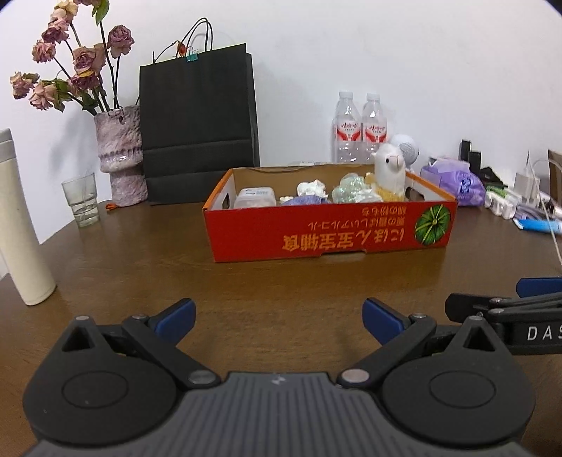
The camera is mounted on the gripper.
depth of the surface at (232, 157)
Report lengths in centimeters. around 49.7 centimeters
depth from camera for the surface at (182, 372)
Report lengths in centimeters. around 6.0 centimeters
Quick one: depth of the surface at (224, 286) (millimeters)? around 270 millimeters
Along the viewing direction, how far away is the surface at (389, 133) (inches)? around 22.7 inches
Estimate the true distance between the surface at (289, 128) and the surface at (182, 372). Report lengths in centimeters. around 59.8 centimeters
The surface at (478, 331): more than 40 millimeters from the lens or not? yes
